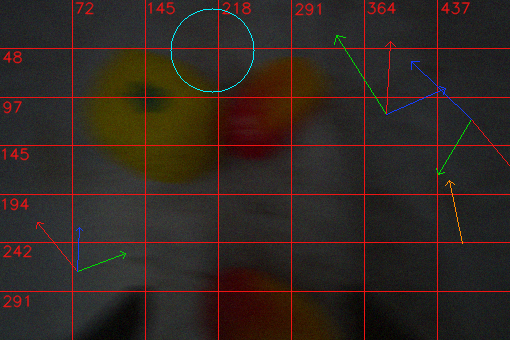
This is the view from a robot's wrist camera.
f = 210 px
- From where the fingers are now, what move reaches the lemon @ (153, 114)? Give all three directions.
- left: 4.1 cm, up: 6.7 cm and forward: 3.4 cm
